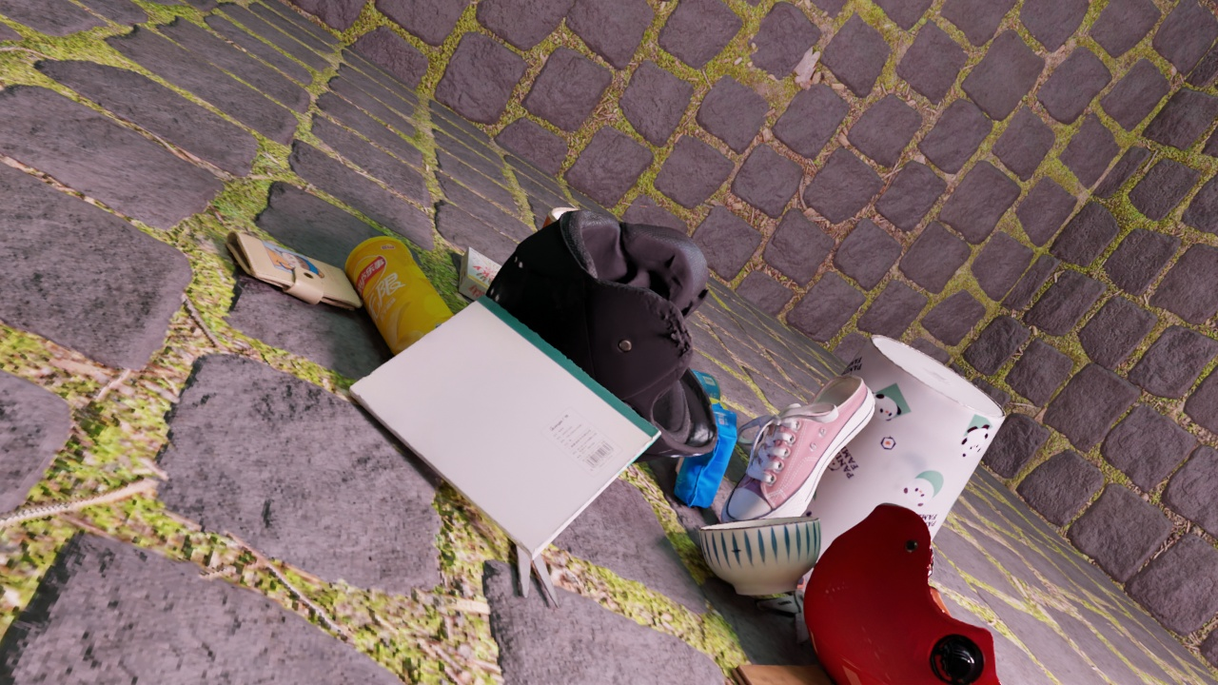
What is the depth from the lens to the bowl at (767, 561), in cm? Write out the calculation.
Edge pixels: (702, 554), (821, 541)
Real span parallel to the image plane ~ 11.4 cm
Span in pixels = sqrt((821 - 702)**2 + (554 - 541)**2) = 120 px
Focal length ~ 870 px
Distance from the camera = focal length * real span / span in pixels = 870 * 11.4 / 120 = 82.7 cm
